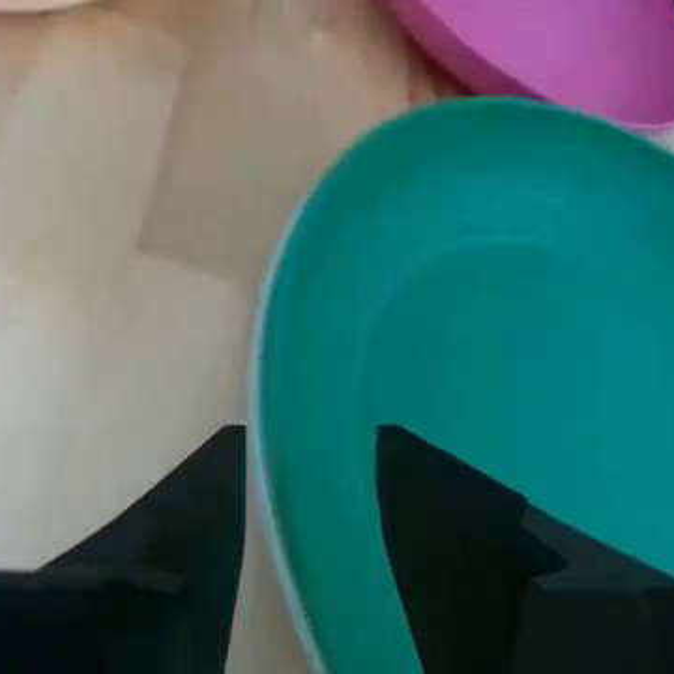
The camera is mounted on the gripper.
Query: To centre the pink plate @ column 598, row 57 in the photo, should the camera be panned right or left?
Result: right
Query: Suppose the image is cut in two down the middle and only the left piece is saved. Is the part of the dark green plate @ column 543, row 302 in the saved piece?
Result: no
